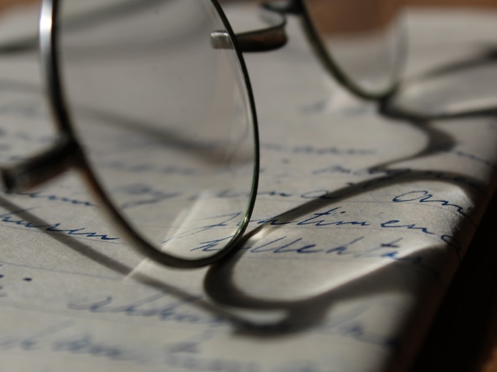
**Could you check which is nearer to the camera, point 288,130 or the eyeglass nose bridge?
a. point 288,130
b. the eyeglass nose bridge**
b

**How far into the scene is point 414,283, counting from the camera?
a. 0.068 m
b. 0.123 m
c. 0.222 m
d. 0.401 m**
b

**Of point 242,222 and point 77,155, which one is farther from the camera?
a. point 242,222
b. point 77,155**
a

